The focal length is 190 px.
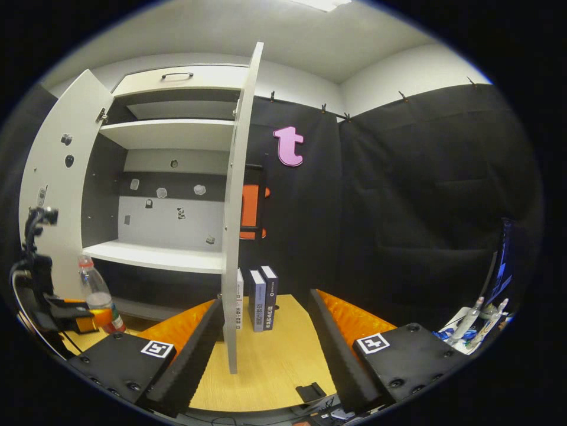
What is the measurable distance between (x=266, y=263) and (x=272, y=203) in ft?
1.28

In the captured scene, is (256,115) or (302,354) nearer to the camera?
(302,354)

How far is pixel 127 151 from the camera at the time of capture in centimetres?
60.0

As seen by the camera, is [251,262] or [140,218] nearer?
[140,218]

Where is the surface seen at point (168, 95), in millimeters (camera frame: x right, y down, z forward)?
(-405, -504, 469)

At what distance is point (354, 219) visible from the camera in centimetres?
112.1

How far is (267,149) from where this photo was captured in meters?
1.04

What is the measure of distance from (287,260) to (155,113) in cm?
112.4

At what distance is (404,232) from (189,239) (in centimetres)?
104.8

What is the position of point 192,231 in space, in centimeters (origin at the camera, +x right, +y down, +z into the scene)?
(-38.3, 8.9, 73.2)

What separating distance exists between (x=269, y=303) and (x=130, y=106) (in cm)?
107.1

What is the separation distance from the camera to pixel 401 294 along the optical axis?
2.564 feet

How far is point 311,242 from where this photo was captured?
1.12 meters

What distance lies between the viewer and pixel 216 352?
43.6cm

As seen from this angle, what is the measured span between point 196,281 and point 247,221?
43.5cm

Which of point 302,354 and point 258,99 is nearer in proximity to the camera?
point 302,354

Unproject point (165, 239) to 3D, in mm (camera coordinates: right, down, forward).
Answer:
(-500, 127, 686)

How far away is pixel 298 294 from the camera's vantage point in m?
1.09

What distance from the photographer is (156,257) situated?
483mm

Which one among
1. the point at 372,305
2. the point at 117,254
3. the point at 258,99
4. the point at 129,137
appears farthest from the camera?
the point at 258,99

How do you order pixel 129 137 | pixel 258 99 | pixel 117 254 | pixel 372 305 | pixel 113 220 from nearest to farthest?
pixel 117 254 < pixel 129 137 < pixel 113 220 < pixel 372 305 < pixel 258 99

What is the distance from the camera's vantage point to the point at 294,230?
1.09 meters

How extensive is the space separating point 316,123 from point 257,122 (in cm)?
42.9
